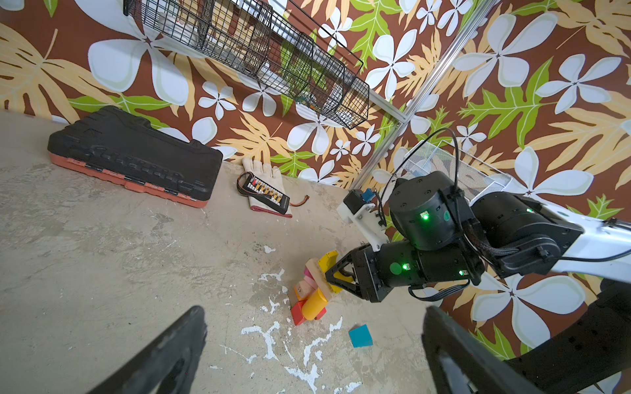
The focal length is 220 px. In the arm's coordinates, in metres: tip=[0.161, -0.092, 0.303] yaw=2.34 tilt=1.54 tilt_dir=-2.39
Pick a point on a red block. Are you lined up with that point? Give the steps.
Red block: pixel (297, 313)
Where the gripper would land if lowered straight down: below the picture
Gap right in the picture ≈ 0.126 m
Gap up in the picture ≈ 0.206 m
Picture right, in the arm's axes = (cos(yaw), sin(yaw)) = (cos(2.34), sin(2.34)) = (-0.696, 0.718)
Picture up, in the arm's axes = (-sin(yaw), cos(yaw)) = (-0.718, -0.696)
Move = gap right × picture right + gap up × picture up = 0.126 × (-0.696, 0.718) + 0.206 × (-0.718, -0.696) = (-0.236, -0.053) m
Goal = tip + move = (0.161, -0.092) + (-0.236, -0.053) = (-0.075, -0.145) m
Length of the move = √((-0.236)² + (-0.053)²) = 0.242 m
Lined up (within 0.02 m)? 0.242 ≥ 0.02, so no
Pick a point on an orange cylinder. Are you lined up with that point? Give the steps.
Orange cylinder: pixel (315, 303)
Where the gripper would land if lowered straight down: below the picture
Gap right in the picture ≈ 0.135 m
Gap up in the picture ≈ 0.197 m
Picture right, in the arm's axes = (cos(yaw), sin(yaw)) = (cos(2.34), sin(2.34)) = (-0.696, 0.718)
Picture up, in the arm's axes = (-sin(yaw), cos(yaw)) = (-0.718, -0.696)
Move = gap right × picture right + gap up × picture up = 0.135 × (-0.696, 0.718) + 0.197 × (-0.718, -0.696) = (-0.235, -0.040) m
Goal = tip + move = (0.161, -0.092) + (-0.235, -0.040) = (-0.074, -0.132) m
Length of the move = √((-0.235)² + (-0.040)²) = 0.238 m
Lined up (within 0.02 m)? 0.238 ≥ 0.02, so no
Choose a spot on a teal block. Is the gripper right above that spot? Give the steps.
Teal block: pixel (360, 336)
Where the gripper would land if lowered straight down: below the picture
Gap right in the picture ≈ 0.276 m
Gap up in the picture ≈ 0.210 m
Picture right, in the arm's axes = (cos(yaw), sin(yaw)) = (cos(2.34), sin(2.34)) = (-0.696, 0.718)
Picture up, in the arm's axes = (-sin(yaw), cos(yaw)) = (-0.718, -0.696)
Move = gap right × picture right + gap up × picture up = 0.276 × (-0.696, 0.718) + 0.210 × (-0.718, -0.696) = (-0.343, 0.052) m
Goal = tip + move = (0.161, -0.092) + (-0.343, 0.052) = (-0.182, -0.040) m
Length of the move = √((-0.343)² + 0.052²) = 0.347 m
Lined up (within 0.02 m)? 0.347 ≥ 0.02, so no
